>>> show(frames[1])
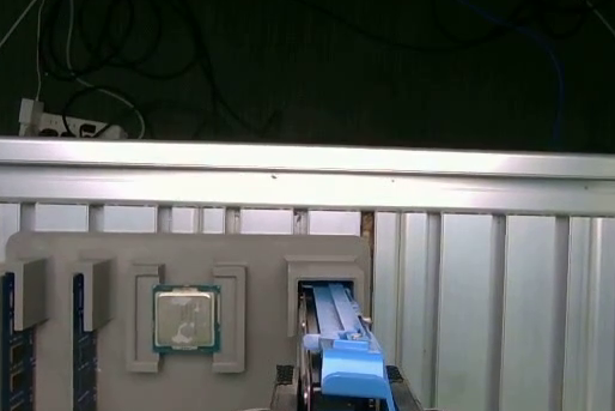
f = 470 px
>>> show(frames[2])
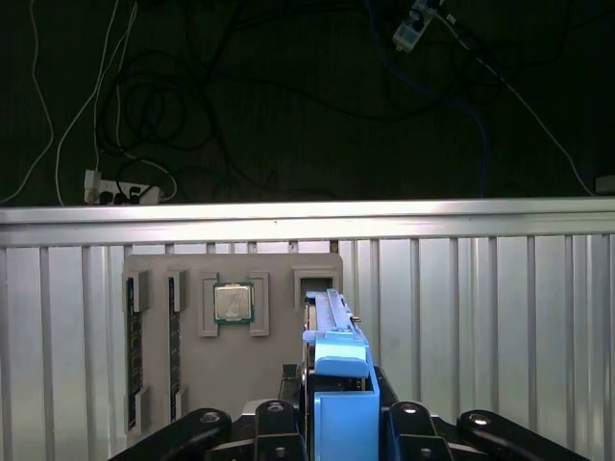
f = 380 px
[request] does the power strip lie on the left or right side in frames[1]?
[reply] Left
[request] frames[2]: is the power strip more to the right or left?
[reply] Left
